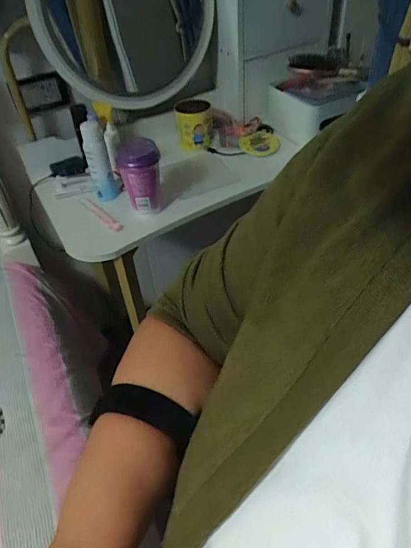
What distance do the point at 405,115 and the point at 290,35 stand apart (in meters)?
1.047

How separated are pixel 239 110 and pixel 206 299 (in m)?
0.921

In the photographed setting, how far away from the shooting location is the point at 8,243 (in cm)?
107.0

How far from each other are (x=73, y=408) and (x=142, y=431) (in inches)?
23.66

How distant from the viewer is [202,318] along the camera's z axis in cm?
30.7

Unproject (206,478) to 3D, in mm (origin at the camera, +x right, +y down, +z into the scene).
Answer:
(0, 105, 222)

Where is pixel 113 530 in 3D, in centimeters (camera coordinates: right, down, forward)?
(-5.2, 14.7, 24.6)

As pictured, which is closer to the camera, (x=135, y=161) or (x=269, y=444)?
(x=269, y=444)

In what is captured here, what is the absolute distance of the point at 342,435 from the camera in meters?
0.183

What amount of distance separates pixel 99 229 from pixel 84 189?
0.144 m

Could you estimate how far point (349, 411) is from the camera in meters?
0.181

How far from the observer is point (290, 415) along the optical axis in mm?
198

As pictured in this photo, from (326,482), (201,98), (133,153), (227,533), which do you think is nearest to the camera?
(326,482)

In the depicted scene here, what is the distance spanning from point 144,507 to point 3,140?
2.754ft

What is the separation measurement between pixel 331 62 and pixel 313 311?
112.8cm

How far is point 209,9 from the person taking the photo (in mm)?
1120

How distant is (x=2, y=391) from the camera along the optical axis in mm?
813

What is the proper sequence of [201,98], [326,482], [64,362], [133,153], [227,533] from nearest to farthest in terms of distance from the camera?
[326,482]
[227,533]
[133,153]
[64,362]
[201,98]

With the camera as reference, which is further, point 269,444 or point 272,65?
point 272,65

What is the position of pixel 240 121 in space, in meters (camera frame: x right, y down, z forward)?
(0.091, -0.393, 1.112)

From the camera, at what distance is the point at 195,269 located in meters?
0.317

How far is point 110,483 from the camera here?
262mm

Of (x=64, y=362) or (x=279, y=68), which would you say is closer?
(x=64, y=362)
